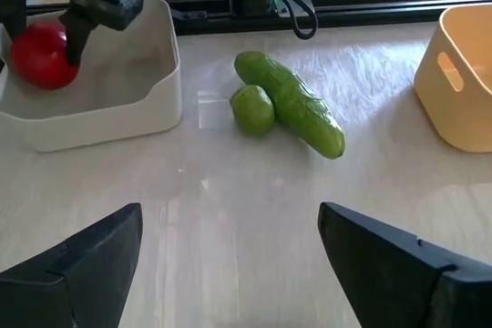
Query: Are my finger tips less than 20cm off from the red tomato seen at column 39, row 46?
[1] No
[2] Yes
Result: [1]
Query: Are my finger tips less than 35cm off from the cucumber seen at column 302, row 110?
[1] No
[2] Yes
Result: [2]
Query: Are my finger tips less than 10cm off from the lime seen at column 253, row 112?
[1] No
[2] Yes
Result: [1]
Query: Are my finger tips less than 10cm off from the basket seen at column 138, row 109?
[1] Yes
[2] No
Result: [2]
